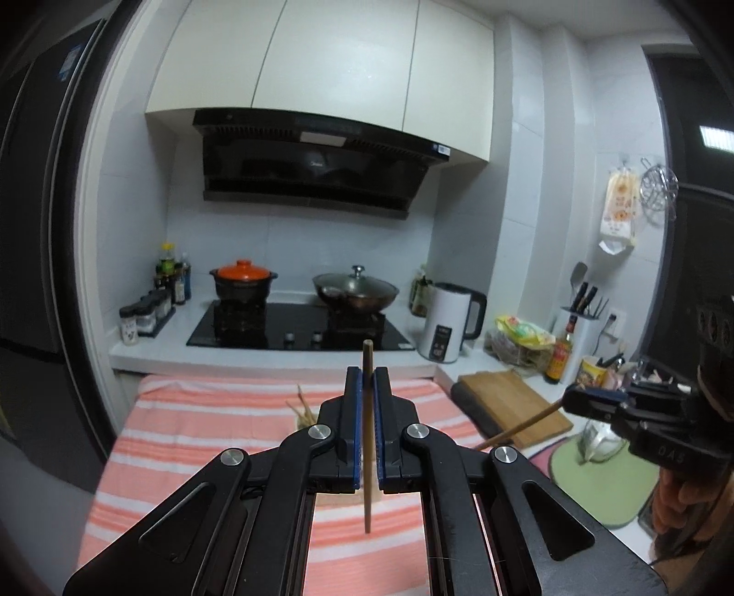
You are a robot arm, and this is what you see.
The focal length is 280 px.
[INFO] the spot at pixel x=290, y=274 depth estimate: 125 cm
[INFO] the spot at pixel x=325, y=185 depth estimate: 104 cm
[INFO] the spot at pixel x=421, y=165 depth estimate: 103 cm
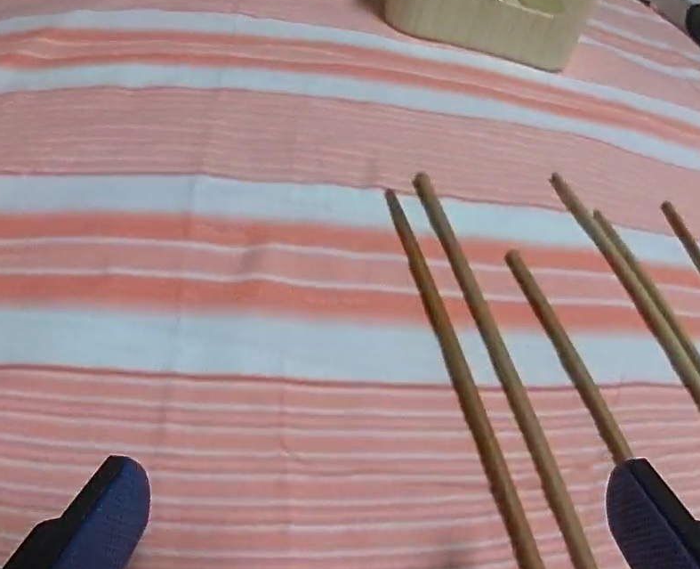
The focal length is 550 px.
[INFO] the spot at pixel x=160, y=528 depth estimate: 15 cm
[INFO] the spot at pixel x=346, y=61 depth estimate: 35 cm
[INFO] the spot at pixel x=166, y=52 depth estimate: 32 cm
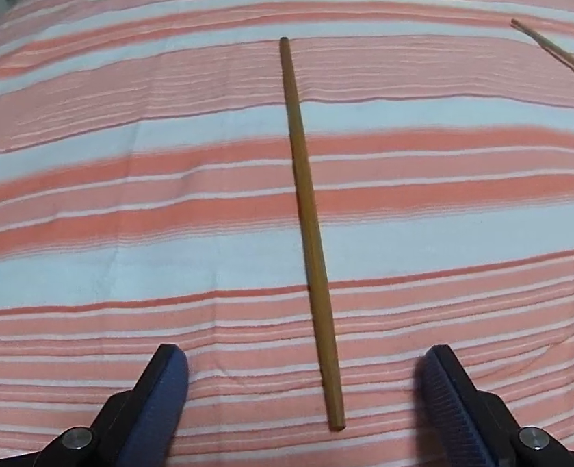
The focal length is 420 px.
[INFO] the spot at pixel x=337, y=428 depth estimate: 11 cm
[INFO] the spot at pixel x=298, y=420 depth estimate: 11 cm
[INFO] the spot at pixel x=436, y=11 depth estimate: 30 cm
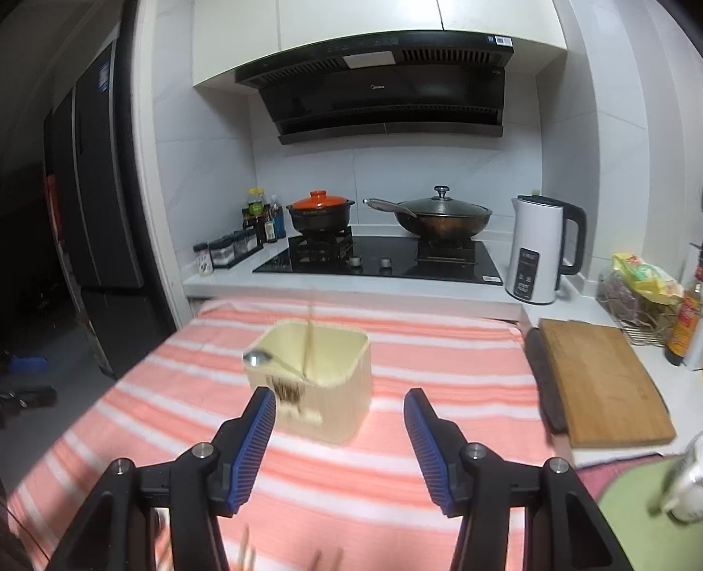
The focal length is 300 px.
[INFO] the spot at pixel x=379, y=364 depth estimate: 55 cm
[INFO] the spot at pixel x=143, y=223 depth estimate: 77 cm
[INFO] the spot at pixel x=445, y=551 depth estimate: 21 cm
